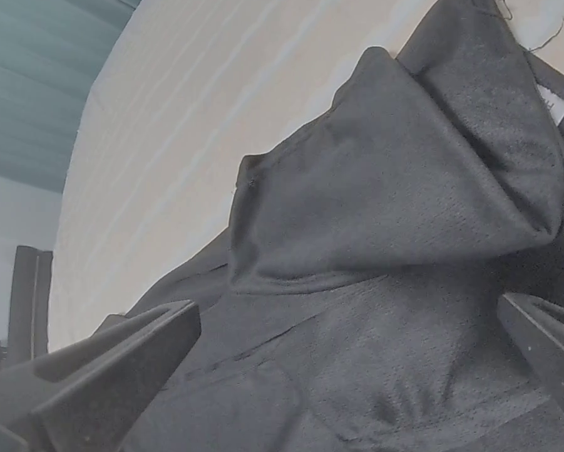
**Question:** What depth would a depth sensor at the camera report for the surface at (54, 191)? Round it.
**Answer:** The surface at (54, 191) sits about 240 cm away.

**Question:** the depth at the surface at (153, 143)? Round it.
**Answer:** Roughly 46 cm.

**Question:** Can you tell how far the surface at (418, 359) is from the camera? Round it.
**Answer:** It's 13 cm away.

**Question:** What is the distance between the camera and the surface at (205, 166)? Round it.
**Answer:** About 32 cm.

**Question:** Not the pixel distance, the real one: how far is the surface at (418, 359) from the surface at (153, 143)? Round it.
**Answer:** About 44 cm, straight-line.

**Question:** Determine whether the surface at (285, 158) is positioned farther from the camera than the surface at (379, 174). (yes/no)
**Answer:** Yes.

